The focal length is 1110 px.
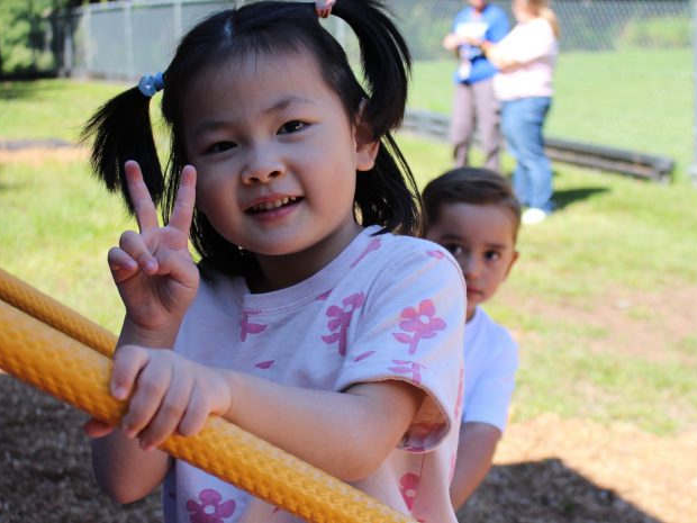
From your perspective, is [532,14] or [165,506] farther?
[532,14]

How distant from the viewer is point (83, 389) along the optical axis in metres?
1.03

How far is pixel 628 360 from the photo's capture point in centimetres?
503

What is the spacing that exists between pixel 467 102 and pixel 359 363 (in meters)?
7.63

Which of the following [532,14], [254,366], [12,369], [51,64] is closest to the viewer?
[12,369]

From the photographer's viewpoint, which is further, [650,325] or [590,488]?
[650,325]

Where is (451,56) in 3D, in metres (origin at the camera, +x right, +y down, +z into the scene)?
(1.41, -2.80, 15.16)

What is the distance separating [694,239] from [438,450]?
20.4 feet

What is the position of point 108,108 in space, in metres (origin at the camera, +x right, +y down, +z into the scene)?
(-0.42, -0.27, 1.96)

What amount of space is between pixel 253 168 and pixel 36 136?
11001 millimetres

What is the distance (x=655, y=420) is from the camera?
14.2 ft

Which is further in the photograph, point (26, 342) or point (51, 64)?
point (51, 64)

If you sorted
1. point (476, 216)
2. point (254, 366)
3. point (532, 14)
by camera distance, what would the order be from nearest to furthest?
point (254, 366), point (476, 216), point (532, 14)

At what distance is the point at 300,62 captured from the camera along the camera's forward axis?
1681mm

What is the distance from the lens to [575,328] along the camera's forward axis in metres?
5.48

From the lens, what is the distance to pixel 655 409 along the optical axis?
4426mm

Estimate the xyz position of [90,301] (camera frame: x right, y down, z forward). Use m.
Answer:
(-1.23, 0.19, 5.34)

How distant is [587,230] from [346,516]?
689cm

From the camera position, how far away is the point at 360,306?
1.64 meters

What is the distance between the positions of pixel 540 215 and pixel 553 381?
11.8 ft

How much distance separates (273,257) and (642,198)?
7.58m

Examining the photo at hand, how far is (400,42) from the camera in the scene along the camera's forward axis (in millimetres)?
1911

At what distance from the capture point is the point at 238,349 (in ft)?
5.72
